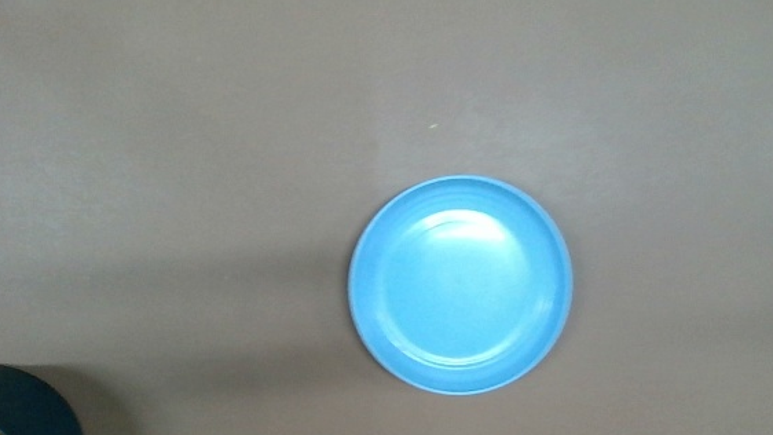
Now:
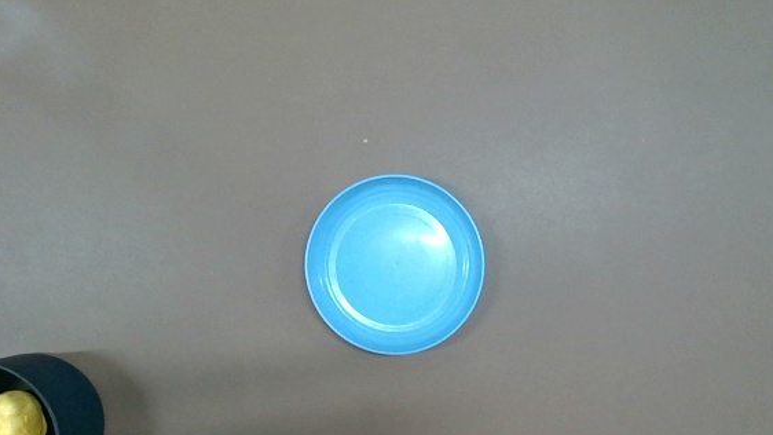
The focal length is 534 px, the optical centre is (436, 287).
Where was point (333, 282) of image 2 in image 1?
[382, 303]
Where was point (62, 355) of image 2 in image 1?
[28, 368]
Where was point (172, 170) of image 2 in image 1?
[179, 141]
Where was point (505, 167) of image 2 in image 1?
[601, 173]
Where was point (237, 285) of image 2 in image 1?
[258, 295]
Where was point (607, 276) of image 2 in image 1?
[703, 312]
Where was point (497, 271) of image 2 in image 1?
[578, 299]
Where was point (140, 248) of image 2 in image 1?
[135, 240]
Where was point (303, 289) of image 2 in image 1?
[341, 306]
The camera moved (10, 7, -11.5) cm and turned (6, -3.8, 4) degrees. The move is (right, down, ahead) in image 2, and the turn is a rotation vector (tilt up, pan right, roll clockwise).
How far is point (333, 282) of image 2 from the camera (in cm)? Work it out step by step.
Match in image 1: (382, 303)
Lens distortion: small
Without the rotation = (382, 303) rotated by (-6, 3.8, -4) degrees = (420, 362)
Shift in x = 420 - 333 = 87 px
Pixels from centre = 420 - 436 = -16 px
Depth = (focal length * move right - pixels from centre * move ahead) / shift = (534 * 10 - (-16) * (-11.5)) / 87 = (5340 - 184) / 87 = 5156 / 87 = 59.3 cm
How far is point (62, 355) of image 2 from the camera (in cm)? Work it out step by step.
Match in image 1: (28, 368)
Lens distortion: small
Without the rotation = (28, 368) rotated by (-6, 3.8, -4) degrees = (81, 448)
Shift in y = 448 - 355 = 93 px
Pixels from centre = 448 - 287 = 161 px
Depth = (focal length * move down - pixels from centre * move ahead) / shift = (534 * 7 - 161 * (-11.5)) / 93 = (3738 - (-1851.5)) / 93 = 5589.5 / 93 = 60.1 cm
